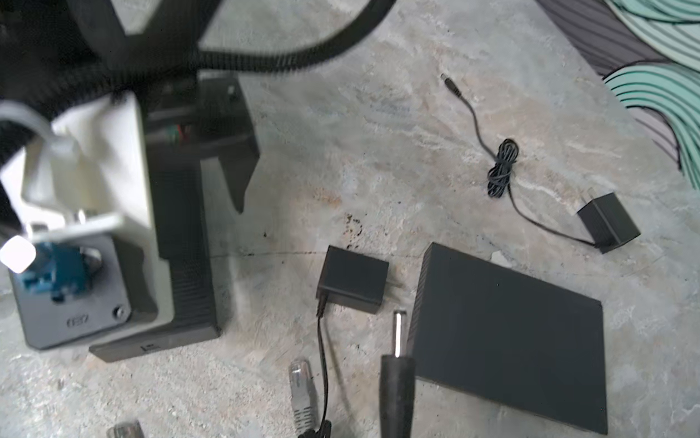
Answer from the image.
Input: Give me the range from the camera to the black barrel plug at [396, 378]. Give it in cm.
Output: 8.5 cm
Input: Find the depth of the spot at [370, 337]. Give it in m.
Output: 0.284 m
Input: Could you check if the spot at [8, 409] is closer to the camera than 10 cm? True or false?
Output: false
